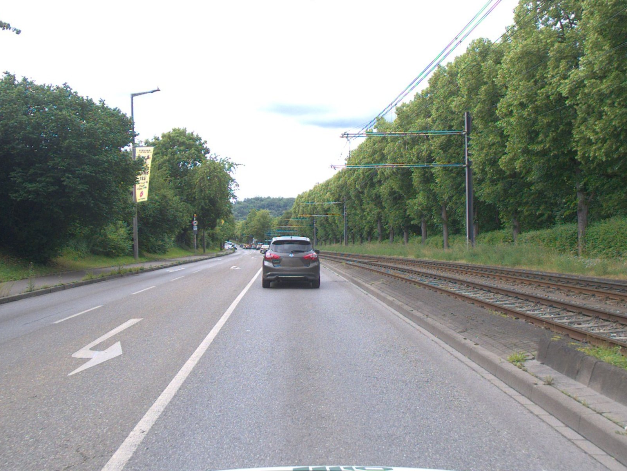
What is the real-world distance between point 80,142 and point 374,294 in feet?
52.8

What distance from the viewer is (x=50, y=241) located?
28635 millimetres

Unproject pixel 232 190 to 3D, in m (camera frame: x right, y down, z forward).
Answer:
(-9.98, -5.26, 78.32)

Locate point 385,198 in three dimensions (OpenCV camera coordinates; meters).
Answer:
(8.00, -3.85, 69.94)

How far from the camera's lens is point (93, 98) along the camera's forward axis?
2810cm

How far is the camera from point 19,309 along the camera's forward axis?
48.2 feet

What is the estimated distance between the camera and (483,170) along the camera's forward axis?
38.4m

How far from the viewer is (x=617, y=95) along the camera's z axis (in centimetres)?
2188

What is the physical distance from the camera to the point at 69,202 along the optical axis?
2634 cm

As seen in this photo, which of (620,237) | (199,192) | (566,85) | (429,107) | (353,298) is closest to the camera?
(353,298)

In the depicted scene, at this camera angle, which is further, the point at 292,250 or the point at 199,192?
the point at 199,192

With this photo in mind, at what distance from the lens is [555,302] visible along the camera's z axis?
13.7 meters

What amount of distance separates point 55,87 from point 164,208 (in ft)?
66.6

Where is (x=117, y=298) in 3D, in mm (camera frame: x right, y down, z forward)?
(-5030, 1552, 16228)

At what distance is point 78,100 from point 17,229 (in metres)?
6.07

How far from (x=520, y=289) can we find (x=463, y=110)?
22.7 m

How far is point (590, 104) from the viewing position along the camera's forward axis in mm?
23656

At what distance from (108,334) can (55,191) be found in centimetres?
1795

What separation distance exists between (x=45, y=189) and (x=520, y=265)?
20.3 metres

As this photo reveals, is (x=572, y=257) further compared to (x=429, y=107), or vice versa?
(x=429, y=107)

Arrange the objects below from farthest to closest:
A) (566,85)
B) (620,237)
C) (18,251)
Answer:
(18,251) → (620,237) → (566,85)

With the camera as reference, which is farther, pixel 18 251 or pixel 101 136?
pixel 18 251

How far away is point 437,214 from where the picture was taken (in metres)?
53.5
